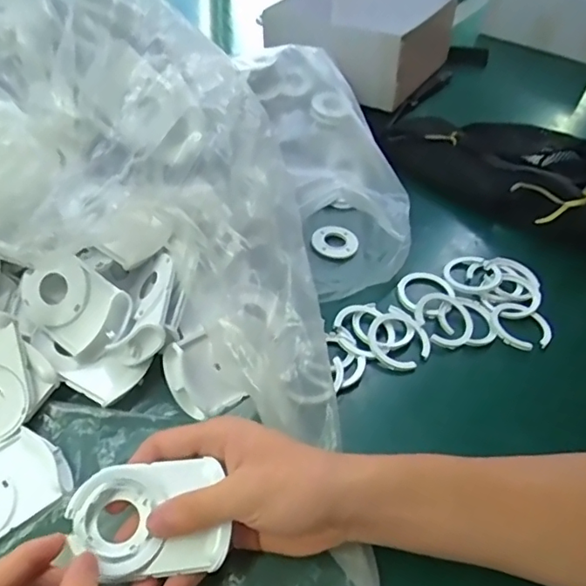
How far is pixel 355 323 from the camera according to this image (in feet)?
1.518

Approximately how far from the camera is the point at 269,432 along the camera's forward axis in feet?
1.052

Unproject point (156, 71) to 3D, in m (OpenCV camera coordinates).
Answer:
(-0.109, -0.177, 0.437)

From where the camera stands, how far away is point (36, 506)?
0.328 meters

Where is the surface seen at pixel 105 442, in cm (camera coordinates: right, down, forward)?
(-12.6, 10.1, 36.8)

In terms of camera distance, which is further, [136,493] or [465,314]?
[465,314]

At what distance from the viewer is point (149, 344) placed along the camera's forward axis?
0.371 metres

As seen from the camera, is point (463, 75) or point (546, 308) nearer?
point (546, 308)

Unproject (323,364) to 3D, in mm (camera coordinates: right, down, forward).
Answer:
(23, 54, 416)

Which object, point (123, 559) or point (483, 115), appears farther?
point (483, 115)

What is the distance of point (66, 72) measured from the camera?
39.2 centimetres

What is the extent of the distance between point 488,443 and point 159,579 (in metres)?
0.255

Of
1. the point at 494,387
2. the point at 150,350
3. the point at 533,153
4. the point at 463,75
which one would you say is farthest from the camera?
the point at 463,75

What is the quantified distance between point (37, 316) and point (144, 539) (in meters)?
0.192

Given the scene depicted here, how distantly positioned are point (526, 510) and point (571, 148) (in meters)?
0.459

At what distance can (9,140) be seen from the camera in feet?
1.060

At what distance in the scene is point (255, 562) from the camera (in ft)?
1.067

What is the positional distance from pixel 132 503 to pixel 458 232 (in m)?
0.434

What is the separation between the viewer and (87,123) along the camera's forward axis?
42.7 cm

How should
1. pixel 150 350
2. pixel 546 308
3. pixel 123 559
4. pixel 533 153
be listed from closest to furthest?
pixel 123 559, pixel 150 350, pixel 546 308, pixel 533 153

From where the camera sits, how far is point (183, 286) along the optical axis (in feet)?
1.283

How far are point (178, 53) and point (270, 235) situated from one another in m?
0.177

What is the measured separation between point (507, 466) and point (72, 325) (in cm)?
30.4
